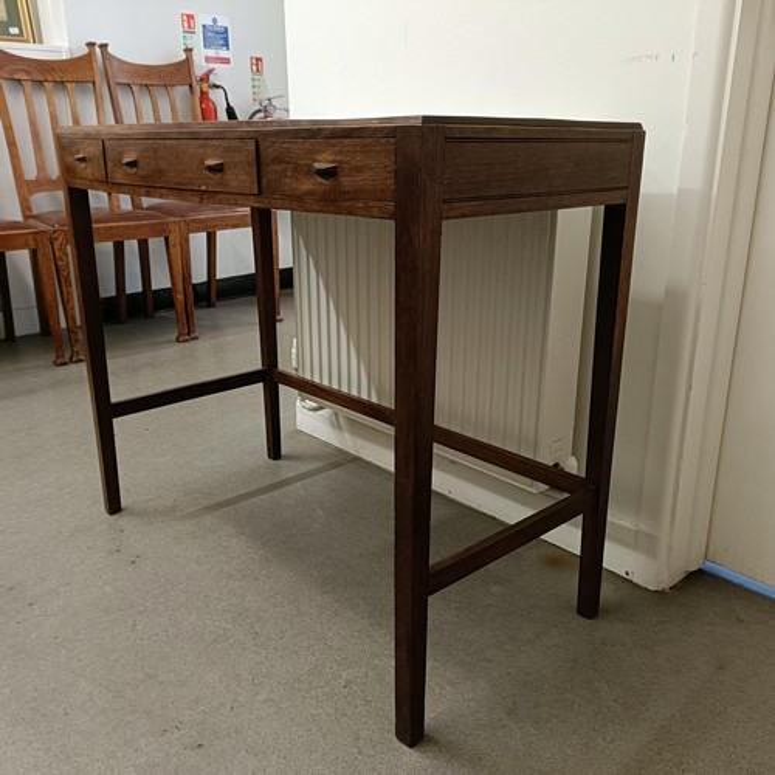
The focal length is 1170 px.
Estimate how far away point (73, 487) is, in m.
2.601
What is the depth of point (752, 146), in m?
1.960
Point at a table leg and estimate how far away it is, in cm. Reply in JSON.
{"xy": [417, 411], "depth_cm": 165.9}
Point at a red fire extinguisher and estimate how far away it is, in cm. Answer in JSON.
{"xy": [205, 98], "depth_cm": 426.6}
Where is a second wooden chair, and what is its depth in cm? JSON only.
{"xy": [171, 106], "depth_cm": 408.4}
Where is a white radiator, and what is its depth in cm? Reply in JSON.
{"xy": [476, 329], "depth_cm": 227.8}
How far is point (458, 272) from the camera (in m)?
2.290
